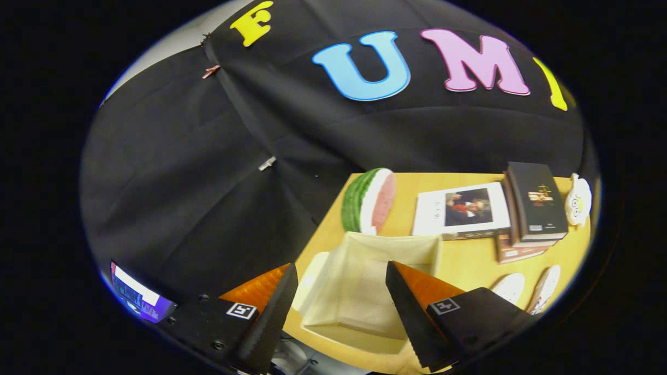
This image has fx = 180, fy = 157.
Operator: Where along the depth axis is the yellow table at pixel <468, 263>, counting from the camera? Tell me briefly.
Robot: 0.328 m, roughly.
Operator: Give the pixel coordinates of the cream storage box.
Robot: <359, 285>
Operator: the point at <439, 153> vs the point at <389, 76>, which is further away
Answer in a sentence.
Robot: The point at <439, 153> is farther.
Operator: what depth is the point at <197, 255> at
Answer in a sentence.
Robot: The depth is 0.648 m.
